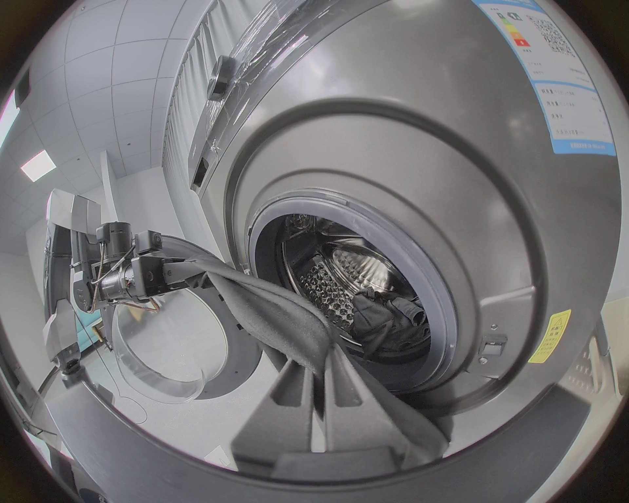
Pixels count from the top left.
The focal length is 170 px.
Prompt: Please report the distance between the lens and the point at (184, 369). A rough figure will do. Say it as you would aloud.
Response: thirty centimetres

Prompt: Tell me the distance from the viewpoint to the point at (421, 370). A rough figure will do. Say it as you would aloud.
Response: fifteen centimetres

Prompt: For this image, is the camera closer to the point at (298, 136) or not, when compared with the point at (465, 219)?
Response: nope

